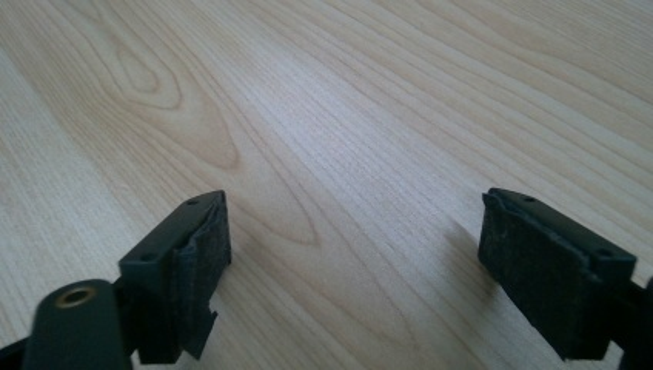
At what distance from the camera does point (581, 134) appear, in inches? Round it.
5 inches.

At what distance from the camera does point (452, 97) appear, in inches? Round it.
5 inches.

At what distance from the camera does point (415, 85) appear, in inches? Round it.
5 inches.

